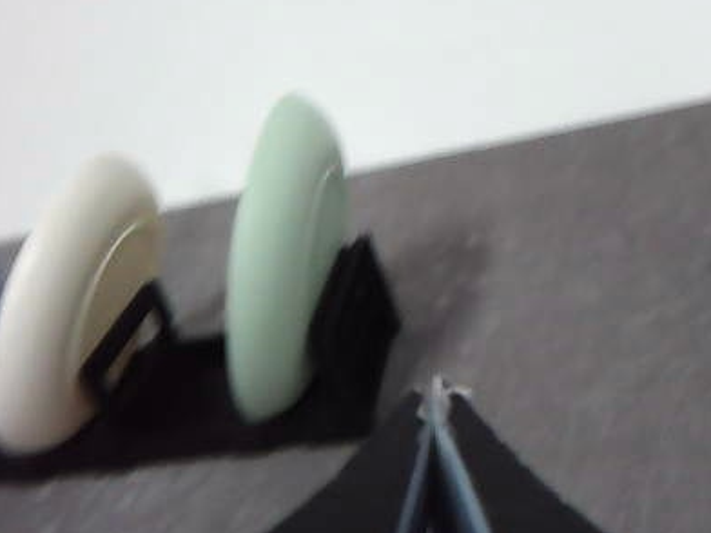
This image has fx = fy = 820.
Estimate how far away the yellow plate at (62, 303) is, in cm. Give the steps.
True size ≈ 17.7 cm
Opposite edges: (3, 449), (132, 165)
Size in pixels = √((132 − 3)² + (449 − 165)²) = 312 px
Depth = focal length × true size / size in pixels = 820 × 17.7 / 312 = 46.5 cm
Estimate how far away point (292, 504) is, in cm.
45.5
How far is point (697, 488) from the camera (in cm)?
39.3
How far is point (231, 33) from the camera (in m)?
0.777
